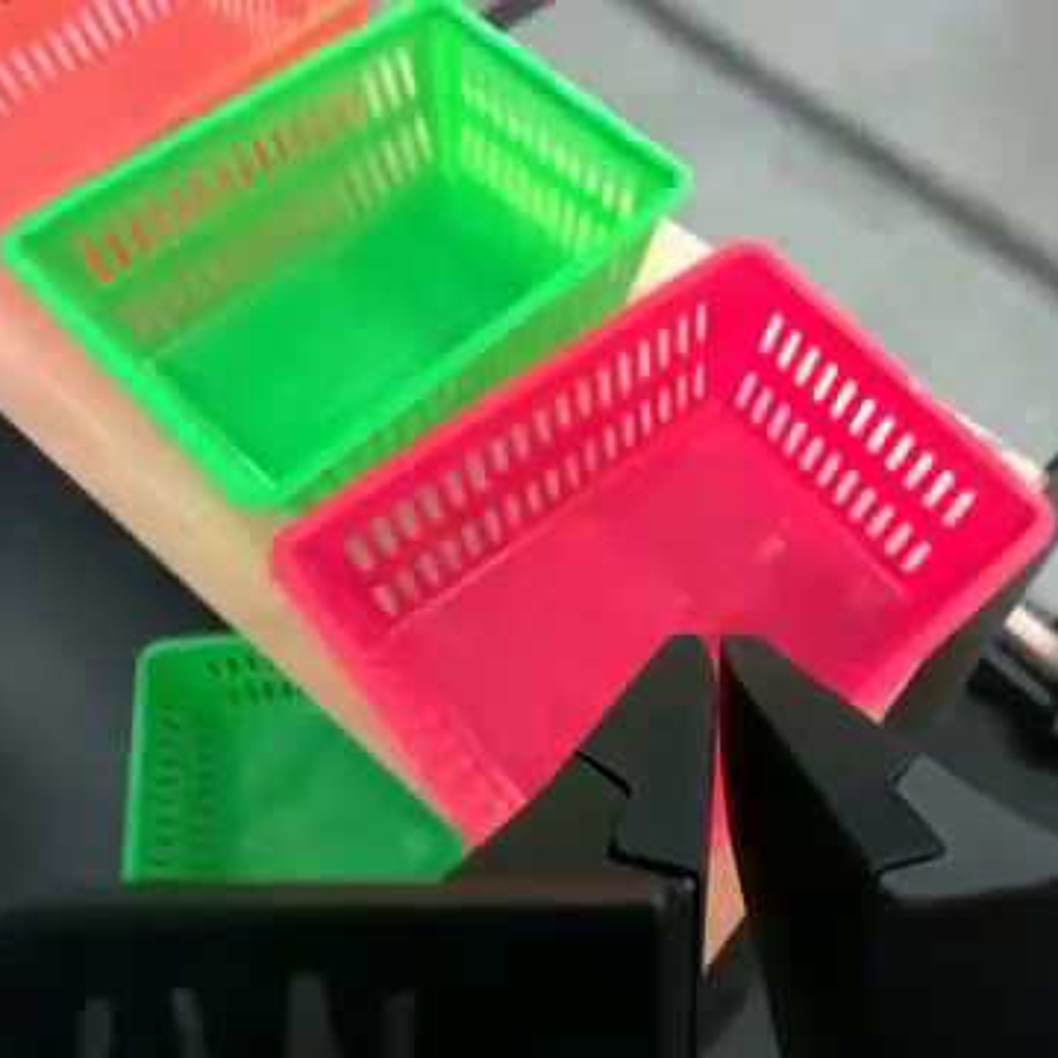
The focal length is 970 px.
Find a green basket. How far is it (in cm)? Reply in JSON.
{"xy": [371, 236], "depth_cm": 31.8}
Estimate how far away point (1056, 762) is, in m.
0.411
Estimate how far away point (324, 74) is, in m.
0.270
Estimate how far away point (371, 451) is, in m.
0.229
